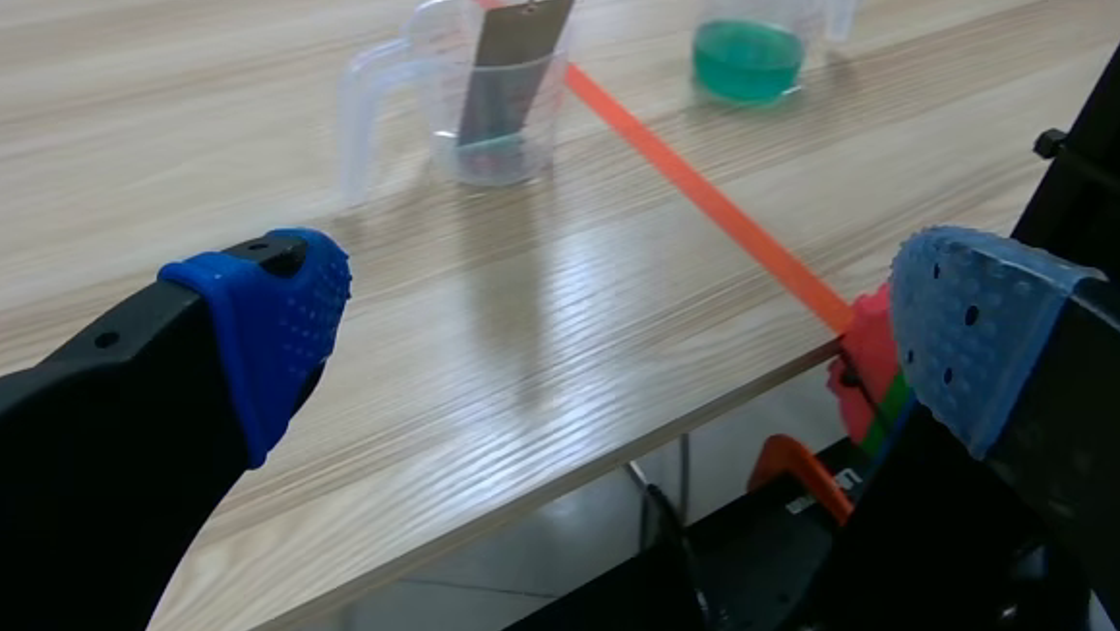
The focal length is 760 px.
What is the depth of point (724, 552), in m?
0.52
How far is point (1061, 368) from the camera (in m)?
0.08
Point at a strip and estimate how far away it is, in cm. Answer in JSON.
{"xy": [701, 192], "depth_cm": 44.7}
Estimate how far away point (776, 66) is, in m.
0.50
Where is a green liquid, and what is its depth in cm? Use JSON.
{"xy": [749, 62], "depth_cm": 50.2}
